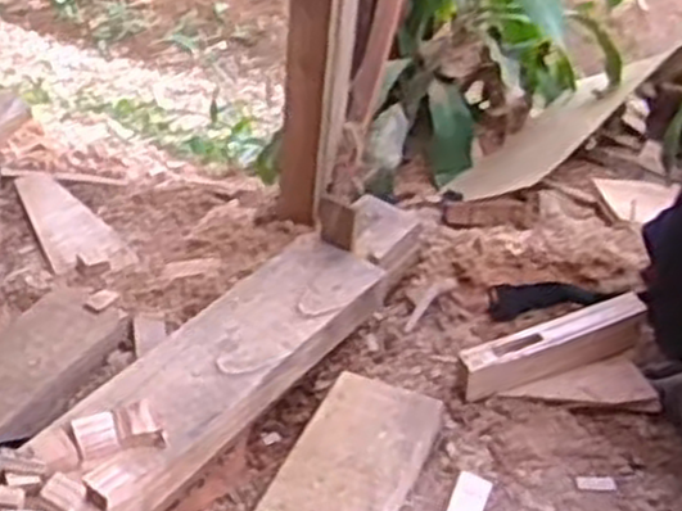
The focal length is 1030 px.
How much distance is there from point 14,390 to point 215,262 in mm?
319

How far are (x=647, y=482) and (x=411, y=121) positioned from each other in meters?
0.846

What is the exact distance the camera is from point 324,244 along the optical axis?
4.064 ft

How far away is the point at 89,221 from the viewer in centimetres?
145.5

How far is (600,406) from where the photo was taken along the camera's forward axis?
1.155 meters

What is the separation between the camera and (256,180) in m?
2.109

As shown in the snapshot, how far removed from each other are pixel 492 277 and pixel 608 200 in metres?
0.324

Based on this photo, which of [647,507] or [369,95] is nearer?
[647,507]

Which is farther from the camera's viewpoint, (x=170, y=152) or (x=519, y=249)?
(x=170, y=152)

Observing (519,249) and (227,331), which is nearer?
(227,331)

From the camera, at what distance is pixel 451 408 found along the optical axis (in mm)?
1155

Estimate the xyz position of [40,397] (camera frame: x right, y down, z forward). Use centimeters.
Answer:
(-33.6, 15.8, 112.4)

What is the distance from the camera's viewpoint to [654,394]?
1152 millimetres

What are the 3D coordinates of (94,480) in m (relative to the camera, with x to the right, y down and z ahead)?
(-0.226, 0.207, 0.922)

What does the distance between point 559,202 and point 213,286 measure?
62.0cm

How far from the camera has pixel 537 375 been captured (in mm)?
1155

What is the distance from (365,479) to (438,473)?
98 millimetres

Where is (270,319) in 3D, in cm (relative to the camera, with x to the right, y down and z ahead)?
(-7.8, 7.0, 113.3)

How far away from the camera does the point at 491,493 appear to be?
1072mm

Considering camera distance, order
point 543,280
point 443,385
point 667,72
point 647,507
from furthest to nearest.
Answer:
point 667,72 → point 543,280 → point 443,385 → point 647,507

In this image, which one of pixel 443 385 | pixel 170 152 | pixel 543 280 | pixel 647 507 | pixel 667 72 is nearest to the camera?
pixel 647 507

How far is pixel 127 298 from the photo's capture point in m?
1.263

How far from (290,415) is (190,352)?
0.166 m
